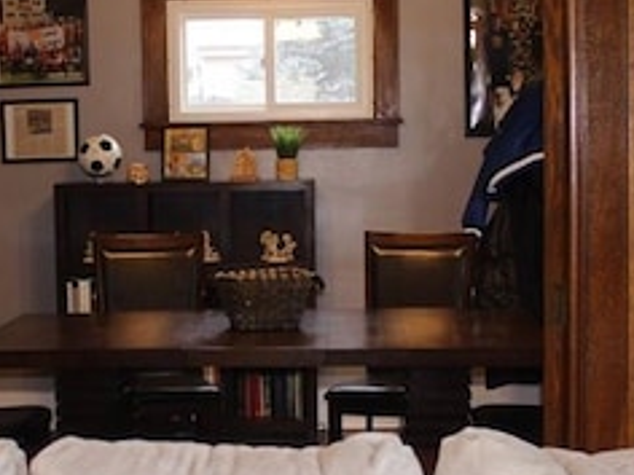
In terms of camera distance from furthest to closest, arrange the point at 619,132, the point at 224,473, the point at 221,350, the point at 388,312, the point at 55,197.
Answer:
the point at 55,197 → the point at 388,312 → the point at 221,350 → the point at 619,132 → the point at 224,473

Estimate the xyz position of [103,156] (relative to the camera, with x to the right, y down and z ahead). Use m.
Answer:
(-1.05, -0.40, 6.18)

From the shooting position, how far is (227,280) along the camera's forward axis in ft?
12.7

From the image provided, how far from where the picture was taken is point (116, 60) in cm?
627

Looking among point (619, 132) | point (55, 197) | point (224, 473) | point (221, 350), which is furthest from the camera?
point (55, 197)

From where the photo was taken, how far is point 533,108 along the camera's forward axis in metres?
3.78

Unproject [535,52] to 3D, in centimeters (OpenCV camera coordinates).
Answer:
(107, -91, 623)

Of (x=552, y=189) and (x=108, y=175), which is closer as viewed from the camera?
(x=552, y=189)

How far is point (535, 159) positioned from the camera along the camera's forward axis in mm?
3751

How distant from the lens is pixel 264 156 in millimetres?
6311

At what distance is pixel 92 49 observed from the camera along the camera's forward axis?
247 inches

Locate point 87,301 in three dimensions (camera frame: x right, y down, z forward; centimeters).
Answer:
(-111, 31, 607)

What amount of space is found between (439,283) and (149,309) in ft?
3.59

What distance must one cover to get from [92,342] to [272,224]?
2.48m

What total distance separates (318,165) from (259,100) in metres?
0.44

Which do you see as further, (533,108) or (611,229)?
(533,108)

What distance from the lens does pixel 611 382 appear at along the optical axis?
101 inches

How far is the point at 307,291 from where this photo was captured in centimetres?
398

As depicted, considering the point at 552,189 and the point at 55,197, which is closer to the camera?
the point at 552,189

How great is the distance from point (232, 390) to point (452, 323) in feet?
3.22

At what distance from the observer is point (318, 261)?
6310 millimetres

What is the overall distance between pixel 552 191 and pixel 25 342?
5.83ft

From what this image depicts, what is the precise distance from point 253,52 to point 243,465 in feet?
15.5
